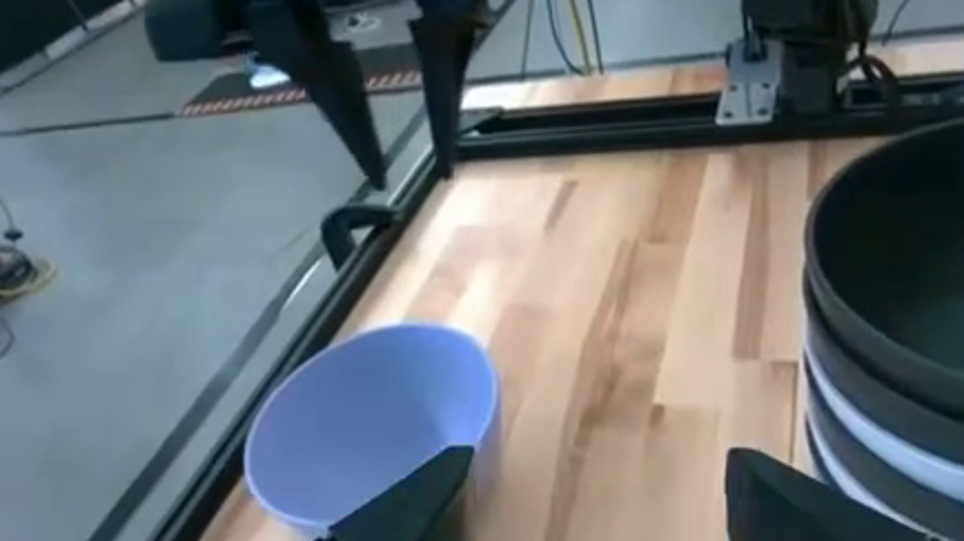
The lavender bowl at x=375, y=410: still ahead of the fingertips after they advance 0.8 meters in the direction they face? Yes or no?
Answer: No.
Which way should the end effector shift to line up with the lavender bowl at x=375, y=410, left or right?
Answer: Left.
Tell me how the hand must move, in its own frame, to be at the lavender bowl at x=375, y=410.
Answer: Left by 0.117 meters, then down by 0.142 meters, then forward by 0.334 meters.
